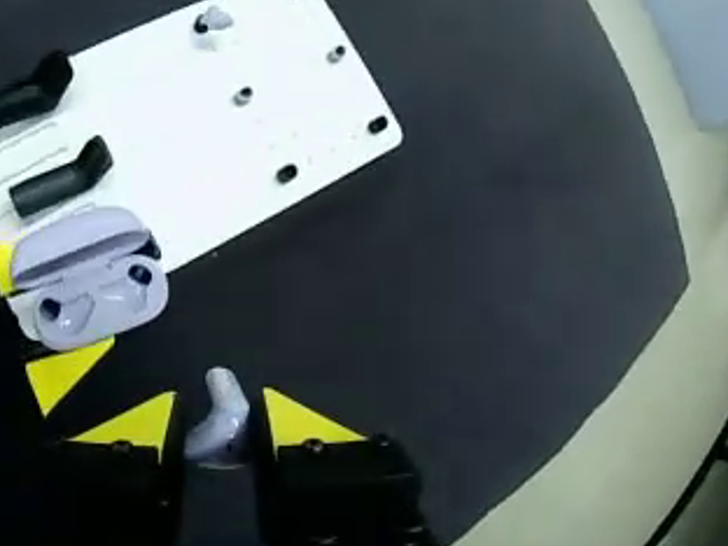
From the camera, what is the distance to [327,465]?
94mm

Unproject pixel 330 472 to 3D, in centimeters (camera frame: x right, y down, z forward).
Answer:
(-0.5, 4.0, 9.3)

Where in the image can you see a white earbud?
(215, 423)

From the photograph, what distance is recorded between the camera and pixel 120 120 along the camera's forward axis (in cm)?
27.2

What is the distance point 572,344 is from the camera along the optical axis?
44.7cm

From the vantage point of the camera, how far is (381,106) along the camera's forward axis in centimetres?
35.5

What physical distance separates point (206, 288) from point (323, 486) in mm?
235

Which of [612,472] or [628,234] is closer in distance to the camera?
[628,234]

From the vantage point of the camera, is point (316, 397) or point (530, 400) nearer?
point (316, 397)

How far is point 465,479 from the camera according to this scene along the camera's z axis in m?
0.39

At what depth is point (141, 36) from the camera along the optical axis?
10.90 inches

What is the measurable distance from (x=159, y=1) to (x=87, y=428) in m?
0.30

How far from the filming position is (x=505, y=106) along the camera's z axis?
1.365ft

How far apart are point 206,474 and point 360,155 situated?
0.25 m

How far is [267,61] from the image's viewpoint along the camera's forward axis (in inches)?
12.43

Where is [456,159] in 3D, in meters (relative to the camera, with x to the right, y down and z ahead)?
(0.077, -0.088, 0.388)

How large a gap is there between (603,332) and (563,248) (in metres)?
0.11

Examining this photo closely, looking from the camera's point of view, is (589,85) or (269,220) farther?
(589,85)
